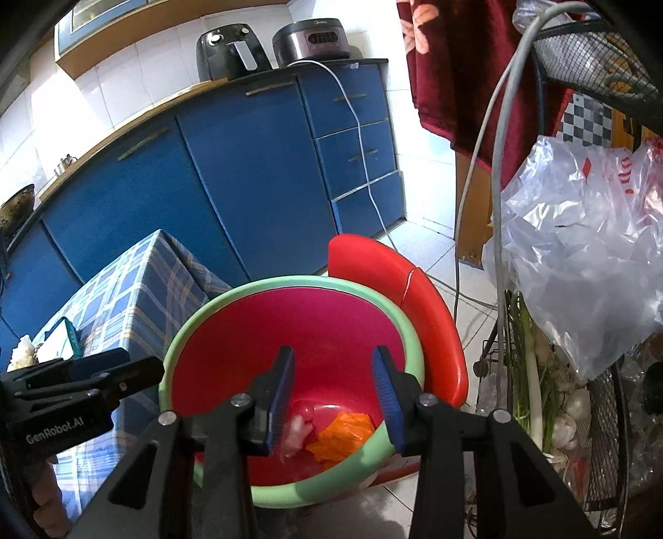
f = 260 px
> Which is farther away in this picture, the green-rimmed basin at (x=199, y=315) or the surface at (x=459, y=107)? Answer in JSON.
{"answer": "surface at (x=459, y=107)"}
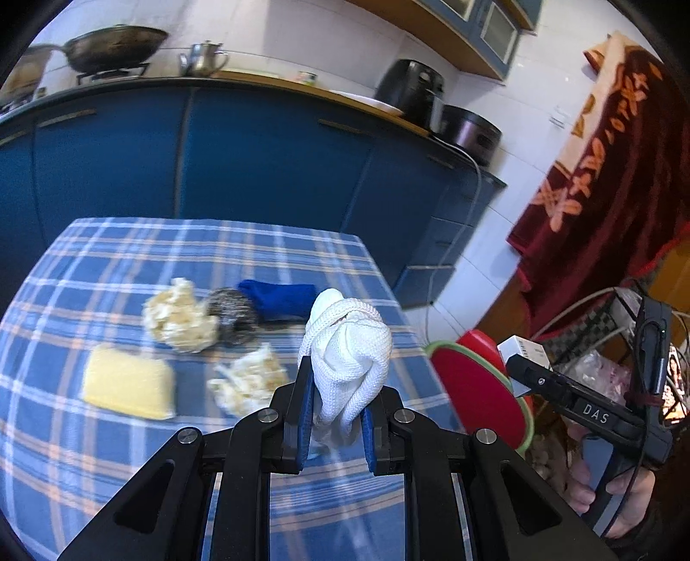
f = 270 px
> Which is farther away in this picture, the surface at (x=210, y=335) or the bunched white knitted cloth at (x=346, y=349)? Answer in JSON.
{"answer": "surface at (x=210, y=335)"}
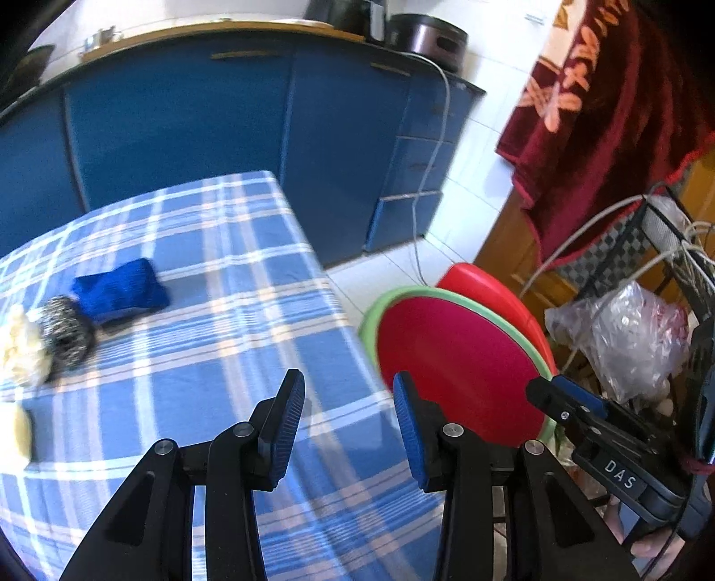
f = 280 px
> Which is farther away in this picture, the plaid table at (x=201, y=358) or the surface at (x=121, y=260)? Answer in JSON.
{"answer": "surface at (x=121, y=260)"}
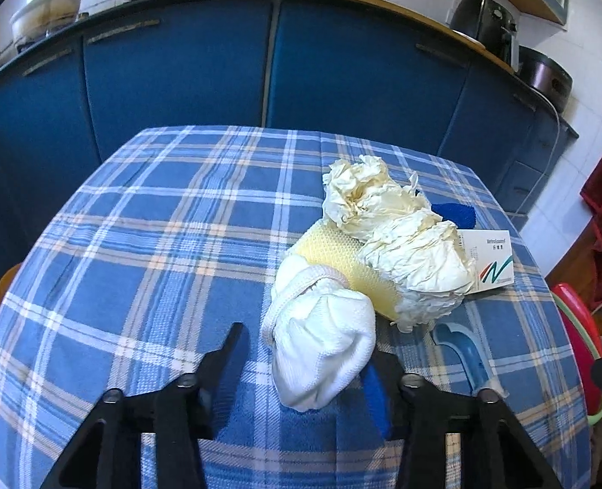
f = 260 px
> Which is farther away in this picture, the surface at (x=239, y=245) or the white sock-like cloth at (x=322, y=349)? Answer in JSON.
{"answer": "surface at (x=239, y=245)"}
